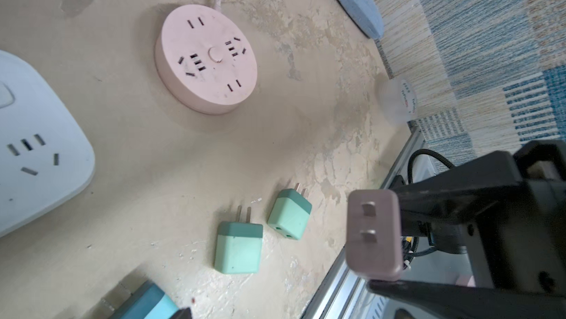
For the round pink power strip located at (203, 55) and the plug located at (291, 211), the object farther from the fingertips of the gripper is the round pink power strip.
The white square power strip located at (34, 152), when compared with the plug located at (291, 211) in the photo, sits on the left.
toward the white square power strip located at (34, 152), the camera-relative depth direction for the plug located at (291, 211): closer
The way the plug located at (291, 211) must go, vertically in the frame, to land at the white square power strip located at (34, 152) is up.
